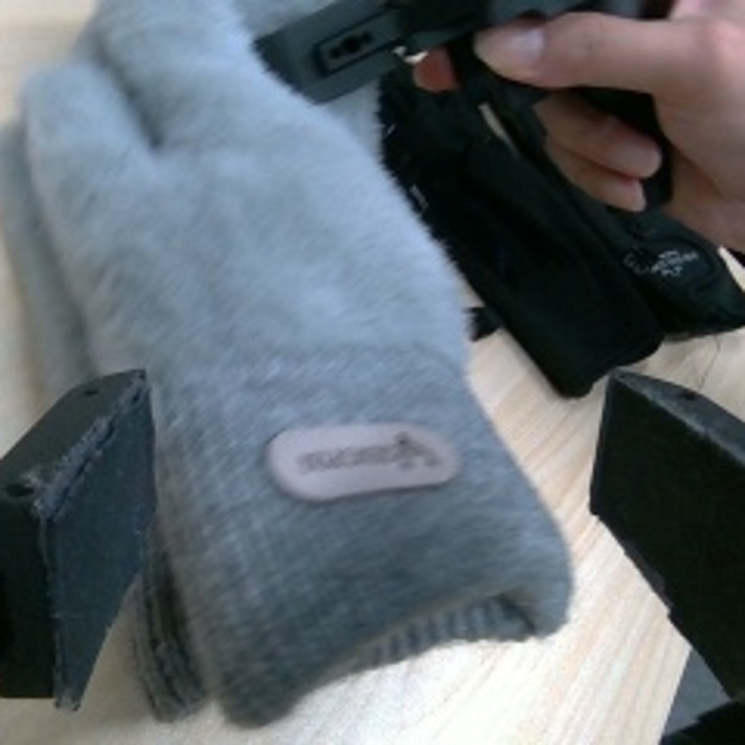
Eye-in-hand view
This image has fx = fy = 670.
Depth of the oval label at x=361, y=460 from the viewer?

12.9cm

